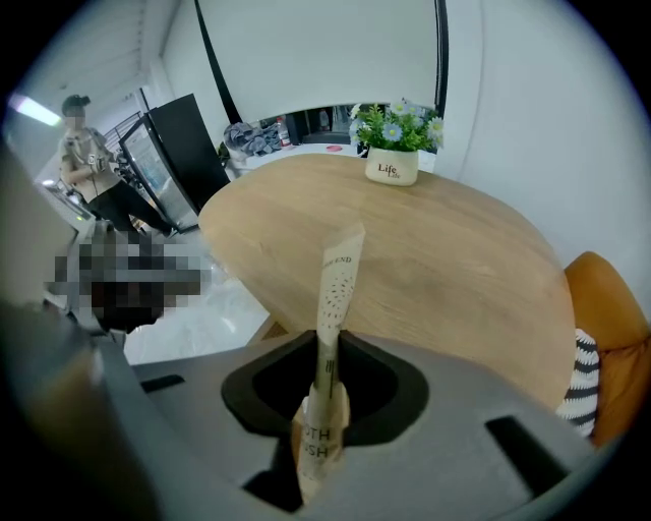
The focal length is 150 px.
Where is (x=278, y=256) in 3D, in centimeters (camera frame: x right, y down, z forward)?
(-7.5, 0.1, 22.8)

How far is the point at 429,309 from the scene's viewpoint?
151mm

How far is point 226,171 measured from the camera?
1.33 metres

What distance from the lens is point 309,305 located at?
17.4cm

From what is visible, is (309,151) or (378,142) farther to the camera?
(309,151)

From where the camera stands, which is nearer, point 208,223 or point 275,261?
point 275,261

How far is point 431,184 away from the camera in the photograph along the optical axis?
31.5cm

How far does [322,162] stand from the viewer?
463 mm

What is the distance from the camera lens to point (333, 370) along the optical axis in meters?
0.09

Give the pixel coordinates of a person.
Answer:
(83, 153)

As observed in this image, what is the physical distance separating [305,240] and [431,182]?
1.141ft

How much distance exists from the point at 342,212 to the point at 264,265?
0.16 metres

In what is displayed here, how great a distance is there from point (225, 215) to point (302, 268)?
0.29 m

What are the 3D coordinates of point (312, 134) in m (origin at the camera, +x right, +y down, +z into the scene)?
(-0.103, -0.886, 0.943)

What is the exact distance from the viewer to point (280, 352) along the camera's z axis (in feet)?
0.24

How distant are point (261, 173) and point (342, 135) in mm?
648

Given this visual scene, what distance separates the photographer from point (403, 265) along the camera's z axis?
0.19 metres

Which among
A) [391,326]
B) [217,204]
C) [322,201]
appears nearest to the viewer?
[391,326]
